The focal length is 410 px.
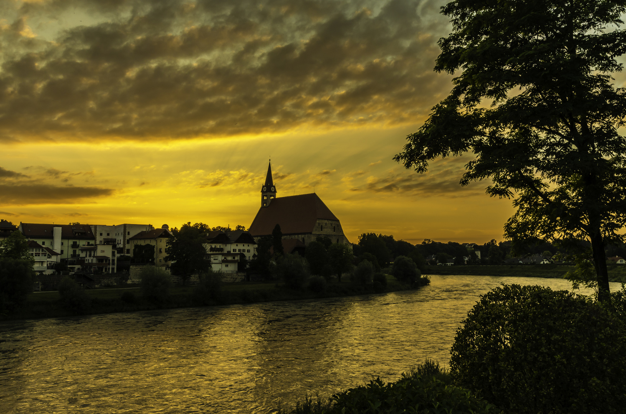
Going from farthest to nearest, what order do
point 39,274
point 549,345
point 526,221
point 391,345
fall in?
point 39,274
point 391,345
point 526,221
point 549,345

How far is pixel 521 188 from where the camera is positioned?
40.1 ft

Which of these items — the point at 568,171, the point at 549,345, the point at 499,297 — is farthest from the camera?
the point at 568,171

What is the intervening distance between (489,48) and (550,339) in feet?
25.9

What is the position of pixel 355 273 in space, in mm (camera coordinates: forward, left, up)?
(68812, -7170, -11043)

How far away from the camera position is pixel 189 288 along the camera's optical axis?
61.1 metres

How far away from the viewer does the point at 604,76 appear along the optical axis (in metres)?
10.9

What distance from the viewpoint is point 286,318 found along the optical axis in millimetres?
38375

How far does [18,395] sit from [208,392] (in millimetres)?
7391

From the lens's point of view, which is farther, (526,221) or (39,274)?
(39,274)

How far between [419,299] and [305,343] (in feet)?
104

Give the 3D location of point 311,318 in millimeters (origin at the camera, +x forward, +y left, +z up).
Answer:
(37906, 106, -10245)

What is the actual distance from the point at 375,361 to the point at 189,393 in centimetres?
908

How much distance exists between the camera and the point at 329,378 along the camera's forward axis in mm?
17203

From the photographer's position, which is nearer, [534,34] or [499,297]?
[499,297]

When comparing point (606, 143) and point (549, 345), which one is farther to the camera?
point (606, 143)

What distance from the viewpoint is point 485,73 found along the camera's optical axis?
1098 cm

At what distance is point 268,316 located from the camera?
40.0 m

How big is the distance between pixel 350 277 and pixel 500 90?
6208 centimetres

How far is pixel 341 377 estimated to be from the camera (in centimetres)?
1727

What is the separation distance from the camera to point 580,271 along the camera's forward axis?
12039 millimetres

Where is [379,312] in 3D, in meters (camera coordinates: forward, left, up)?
(41.47, -6.67, -10.59)

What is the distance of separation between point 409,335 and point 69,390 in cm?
1931
